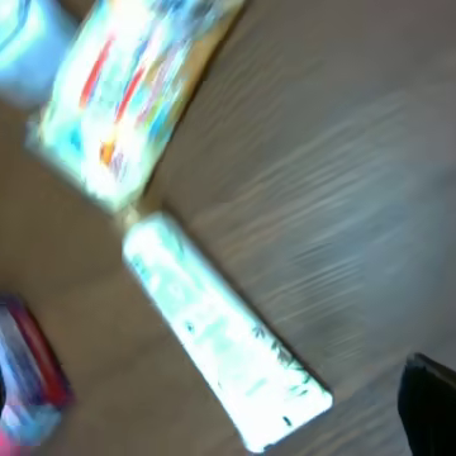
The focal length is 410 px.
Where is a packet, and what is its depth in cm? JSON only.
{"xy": [131, 70], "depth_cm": 35.8}
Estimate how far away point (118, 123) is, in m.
0.363
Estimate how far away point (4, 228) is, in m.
0.449
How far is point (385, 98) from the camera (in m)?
0.303
